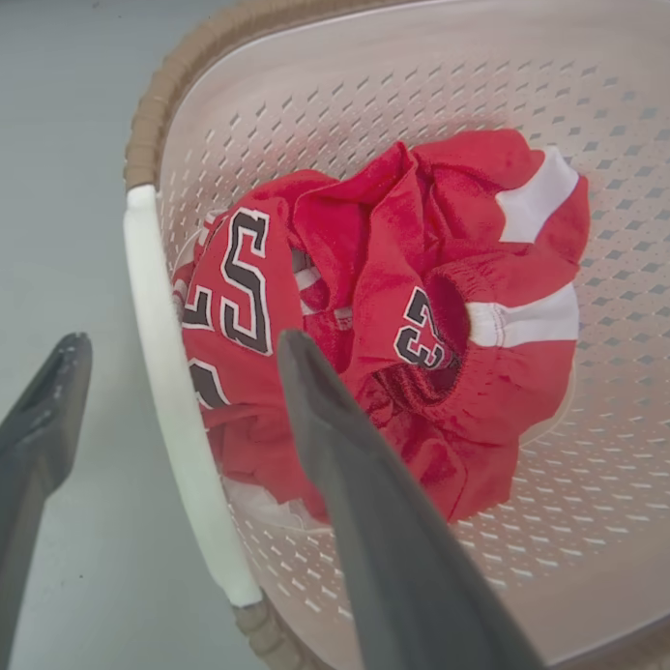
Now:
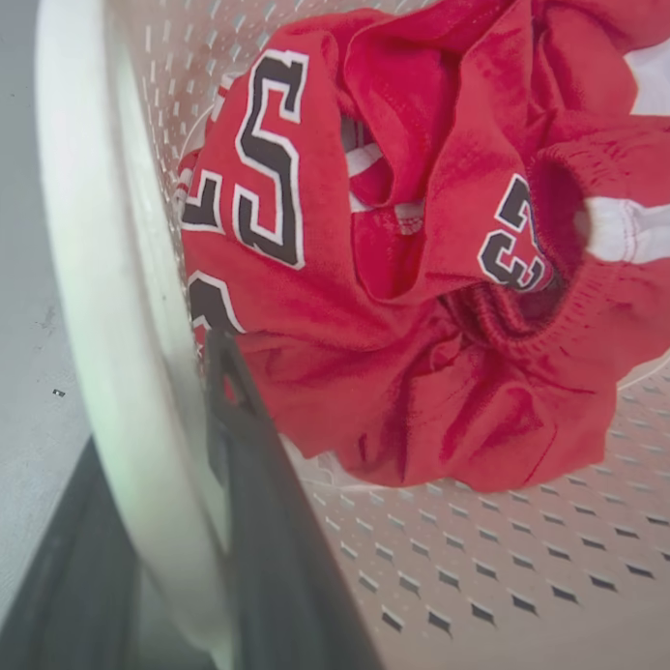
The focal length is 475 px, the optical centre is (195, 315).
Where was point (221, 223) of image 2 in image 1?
[212, 323]
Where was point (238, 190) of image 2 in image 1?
[223, 301]
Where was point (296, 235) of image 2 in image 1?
[265, 332]
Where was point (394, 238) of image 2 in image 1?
[335, 332]
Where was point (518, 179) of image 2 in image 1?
[418, 290]
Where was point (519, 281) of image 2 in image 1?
[426, 362]
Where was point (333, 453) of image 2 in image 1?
[301, 501]
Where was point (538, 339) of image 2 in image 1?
[445, 404]
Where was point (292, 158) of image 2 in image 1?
[261, 280]
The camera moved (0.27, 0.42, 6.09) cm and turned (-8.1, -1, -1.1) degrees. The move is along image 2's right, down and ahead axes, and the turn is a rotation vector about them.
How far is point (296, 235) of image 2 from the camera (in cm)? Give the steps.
In image 1: (265, 332)
Lens distortion: small
Without the rotation = (265, 332) rotated by (8.1, 1, 1.1) degrees = (274, 266)
Disparity in y = 266 − 235 = 31 px
Pixels from centre = 266 − 315 = -49 px
Depth = (focal length × move down − pixels from centre × move ahead) ÷ disparity = (475 × 0.42 − (-49) × 6.09) ÷ 31 = (199.5 − (-298.41)) ÷ 31 = 497.91 ÷ 31 = 16.1 cm
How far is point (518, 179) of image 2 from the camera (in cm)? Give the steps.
In image 1: (418, 290)
Lens distortion: too large to triangulate
Depth ≈ 16.6 cm
